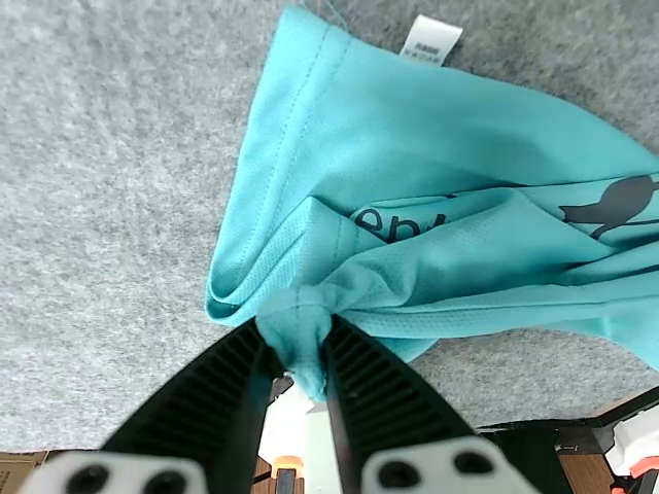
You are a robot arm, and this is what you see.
Width across the small white tag, please.

Roughly 1.3cm.

What distance separates the small white tag from the camera?

Depth: 12.9cm.

